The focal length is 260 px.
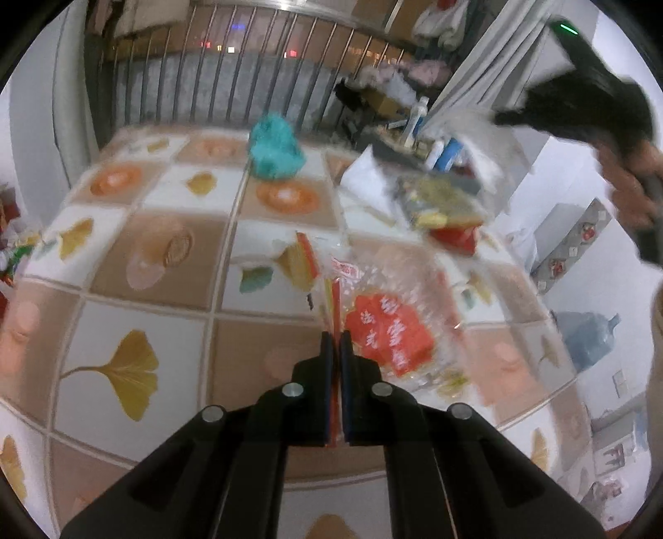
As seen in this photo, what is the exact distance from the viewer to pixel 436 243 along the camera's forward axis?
294 mm

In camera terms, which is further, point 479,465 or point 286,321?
point 286,321

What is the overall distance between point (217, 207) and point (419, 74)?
4.777 ft

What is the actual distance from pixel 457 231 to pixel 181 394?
313mm

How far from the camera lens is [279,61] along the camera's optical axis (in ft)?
4.453

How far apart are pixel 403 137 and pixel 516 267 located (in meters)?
0.628

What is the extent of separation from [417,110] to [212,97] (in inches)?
66.55

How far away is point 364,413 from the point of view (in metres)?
0.071

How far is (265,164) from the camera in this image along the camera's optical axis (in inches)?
9.37

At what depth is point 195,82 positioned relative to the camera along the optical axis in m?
1.322

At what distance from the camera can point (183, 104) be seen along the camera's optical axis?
1441 millimetres

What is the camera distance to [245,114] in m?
1.653

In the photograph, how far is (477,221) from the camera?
10.56 inches

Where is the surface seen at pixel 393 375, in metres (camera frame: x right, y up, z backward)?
(0.040, -0.063, -0.152)

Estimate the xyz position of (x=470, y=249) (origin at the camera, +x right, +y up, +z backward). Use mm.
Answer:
(184, 37, -301)

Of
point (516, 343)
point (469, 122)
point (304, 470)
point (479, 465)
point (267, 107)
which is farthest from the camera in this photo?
point (267, 107)

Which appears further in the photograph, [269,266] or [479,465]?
[269,266]
